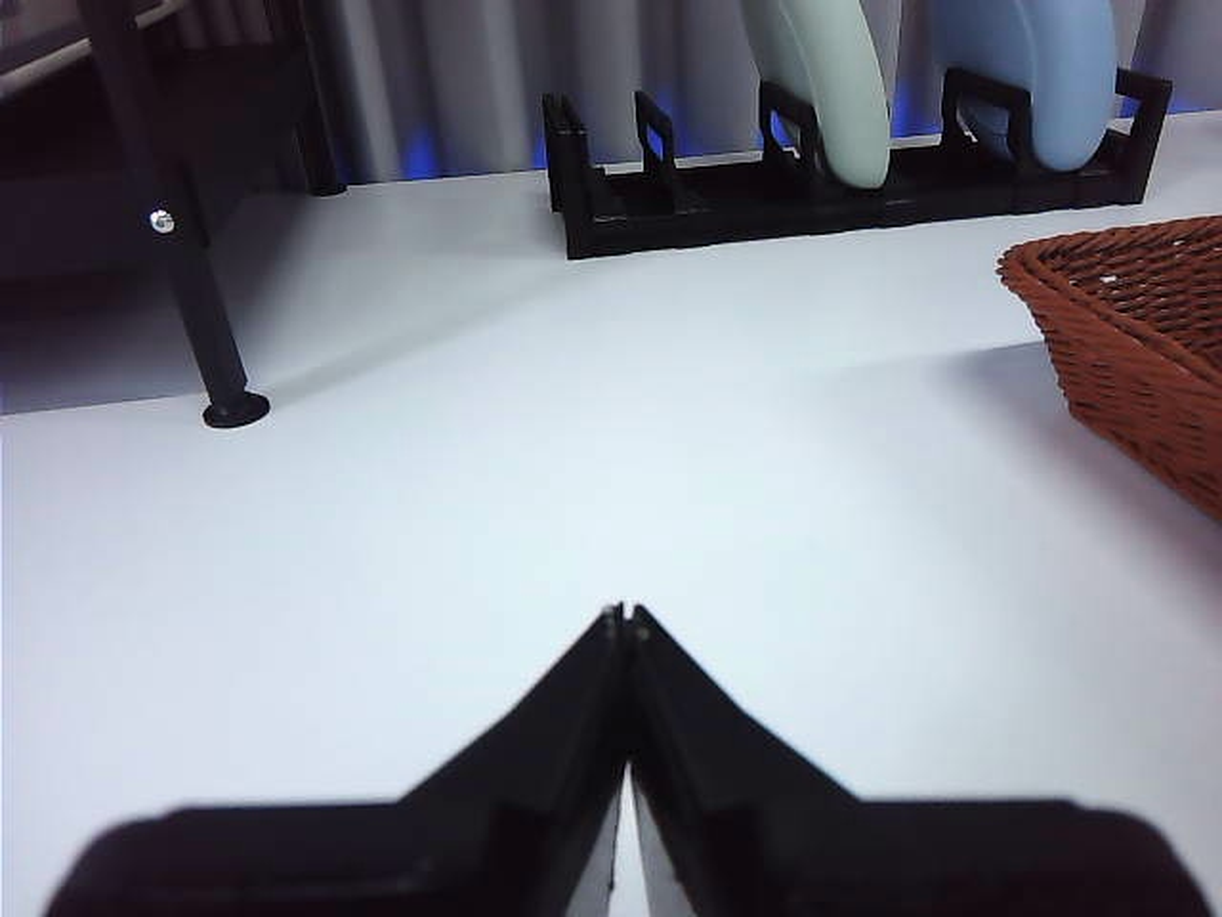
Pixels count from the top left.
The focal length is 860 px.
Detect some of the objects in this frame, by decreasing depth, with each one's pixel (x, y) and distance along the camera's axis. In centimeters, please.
- light blue plate: [1064, 52]; 51.6 cm
- black metal shelf rack: [136, 155]; 32.6 cm
- brown wicker basket: [1129, 319]; 30.9 cm

